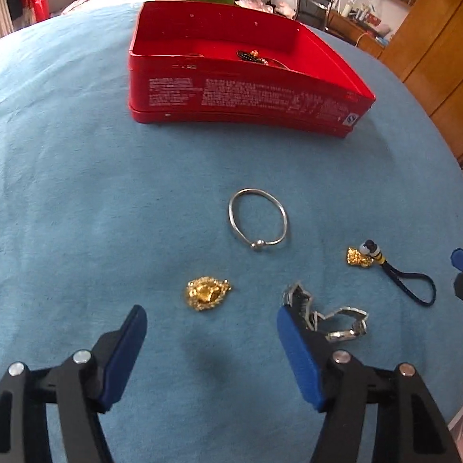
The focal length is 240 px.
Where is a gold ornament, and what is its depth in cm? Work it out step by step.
Pixel: (206, 292)
Edges: (186, 299), (230, 284)
Size in the image = sqrt((230 - 186)^2 + (299 - 284)^2) = 46 px
Physical size ≈ 3.0 cm
Depth = focal length * physical size / size in the image = 240 * 3.0 / 46 = 15.7 cm
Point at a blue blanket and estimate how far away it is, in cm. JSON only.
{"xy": [45, 212], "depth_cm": 14.9}
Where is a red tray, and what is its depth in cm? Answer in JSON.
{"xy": [188, 72], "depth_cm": 14.9}
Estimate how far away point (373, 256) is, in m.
0.181
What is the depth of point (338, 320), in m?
0.166
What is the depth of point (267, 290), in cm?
16.4
